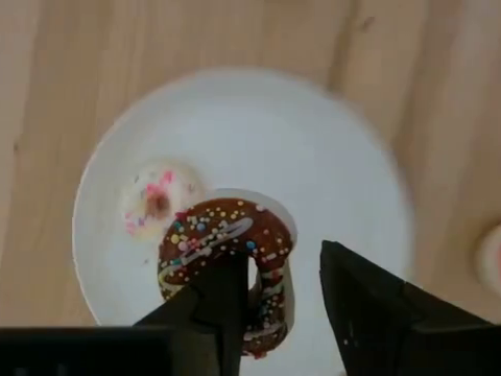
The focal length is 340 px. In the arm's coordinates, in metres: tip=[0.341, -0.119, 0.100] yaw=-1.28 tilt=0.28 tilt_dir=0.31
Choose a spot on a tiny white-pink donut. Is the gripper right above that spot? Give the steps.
Tiny white-pink donut: pixel (156, 198)
Where the gripper would land: (281, 250)
Gap right in the image ~ -0.069 m
Gap up in the image ~ 0.008 m
Image right, in the arm's axes = (cos(yaw), sin(yaw)) = (cos(-1.28), sin(-1.28)) = (0.287, -0.958)
Image up, in the arm's axes = (-sin(yaw), cos(yaw)) = (0.958, 0.287)
Move = gap right * image right + gap up * image up = -0.069 * (0.287, -0.958) + 0.008 * (0.958, 0.287) = (-0.012, 0.068) m
Goal = tip + move = (0.341, -0.119) + (-0.012, 0.068) = (0.329, -0.051) m
Distance to move = sqrt((-0.012)**2 + 0.068**2) = 0.069 m
Lined up (within 0.02 m)? 0.069 >= 0.02, so no
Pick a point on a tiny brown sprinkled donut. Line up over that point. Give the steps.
Tiny brown sprinkled donut: pixel (216, 245)
Where the gripper would land: (281, 250)
Gap right in the image ~ -0.019 m
Gap up in the image ~ 0.005 m
Image right, in the arm's axes = (cos(yaw), sin(yaw)) = (cos(-1.28), sin(-1.28)) = (0.287, -0.958)
Image up, in the arm's axes = (-sin(yaw), cos(yaw)) = (0.958, 0.287)
Move = gap right * image right + gap up * image up = -0.019 * (0.287, -0.958) + 0.005 * (0.958, 0.287) = (-0.001, 0.020) m
Goal = tip + move = (0.341, -0.119) + (-0.001, 0.020) = (0.340, -0.099) m
Distance to move = sqrt((-0.001)**2 + 0.020**2) = 0.02002 m
Lined up to begin with (within 0.02 m)? 0.02002 >= 0.02, so no
